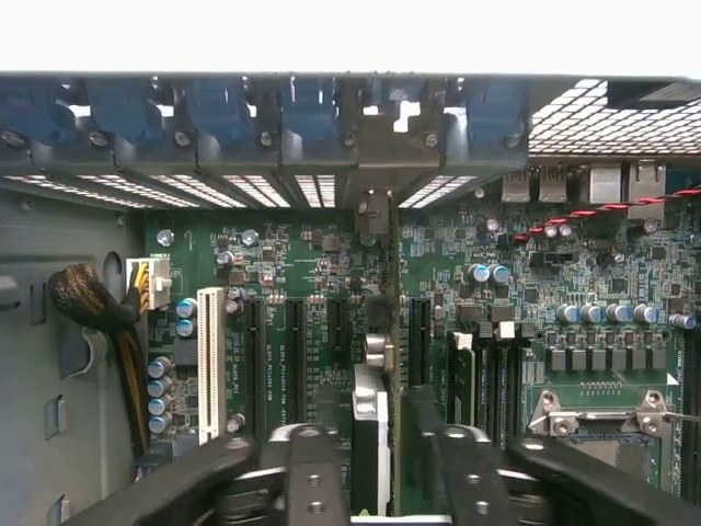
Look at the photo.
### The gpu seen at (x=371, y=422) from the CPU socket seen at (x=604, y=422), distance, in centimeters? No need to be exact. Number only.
15

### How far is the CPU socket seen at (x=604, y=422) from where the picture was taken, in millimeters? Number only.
218

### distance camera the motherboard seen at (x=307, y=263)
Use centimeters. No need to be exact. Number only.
22

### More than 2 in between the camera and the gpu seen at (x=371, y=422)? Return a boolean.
True

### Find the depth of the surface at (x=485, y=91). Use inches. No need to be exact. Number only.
4

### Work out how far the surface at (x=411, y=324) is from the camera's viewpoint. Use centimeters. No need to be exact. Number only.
21

